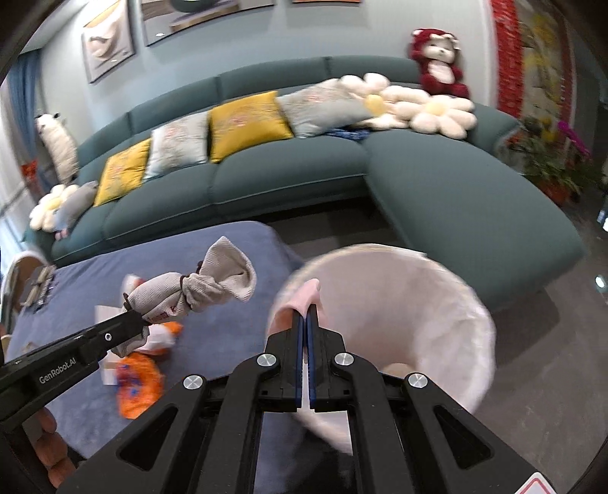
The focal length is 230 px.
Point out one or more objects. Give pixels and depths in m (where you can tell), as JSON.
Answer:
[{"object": "white-lined trash bin", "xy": [418, 304], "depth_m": 0.317}, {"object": "curved teal sofa", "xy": [304, 179], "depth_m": 0.937}, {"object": "pink cloth", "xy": [308, 293], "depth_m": 0.121}, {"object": "red plush toy", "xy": [439, 63]}]

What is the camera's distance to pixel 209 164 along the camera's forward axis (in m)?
1.073

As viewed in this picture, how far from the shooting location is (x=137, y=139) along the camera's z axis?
1184mm

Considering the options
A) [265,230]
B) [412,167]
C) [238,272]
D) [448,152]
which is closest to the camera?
[238,272]

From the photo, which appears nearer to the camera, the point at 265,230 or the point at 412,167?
the point at 265,230

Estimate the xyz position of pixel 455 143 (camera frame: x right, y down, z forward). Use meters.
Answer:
(0.746, -0.560, 0.903)

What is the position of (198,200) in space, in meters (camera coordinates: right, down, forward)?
(-0.470, -0.238, 0.935)

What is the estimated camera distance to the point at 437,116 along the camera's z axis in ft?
3.318

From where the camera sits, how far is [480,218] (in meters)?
0.519

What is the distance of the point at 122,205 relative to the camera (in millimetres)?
968

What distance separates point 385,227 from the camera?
1.139m

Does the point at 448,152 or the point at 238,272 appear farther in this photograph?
the point at 448,152

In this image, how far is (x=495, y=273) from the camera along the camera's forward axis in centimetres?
41.2

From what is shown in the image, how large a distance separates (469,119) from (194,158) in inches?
60.21

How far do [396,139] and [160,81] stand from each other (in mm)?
1617

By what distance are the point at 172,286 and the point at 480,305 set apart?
1.007 feet

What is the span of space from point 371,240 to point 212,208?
0.742 m

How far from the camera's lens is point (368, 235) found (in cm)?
111.3
